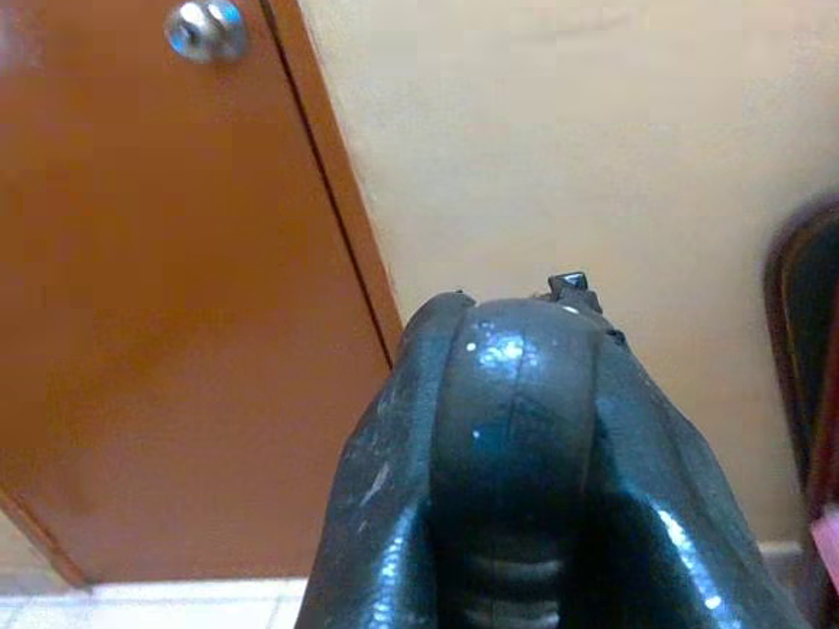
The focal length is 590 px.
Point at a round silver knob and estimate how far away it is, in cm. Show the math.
Pixel: (206, 28)
Opposite edges: (167, 39), (242, 22)
Span in the image = √((242 − 167)² + (39 − 22)²) = 77 px
Real span ≈ 7.3 cm
Depth = focal length × real span ÷ span in the image = 590 × 7.3 ÷ 77 = 55.9 cm
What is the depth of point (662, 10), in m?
0.514
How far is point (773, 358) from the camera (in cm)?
67.8
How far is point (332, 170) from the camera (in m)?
0.632
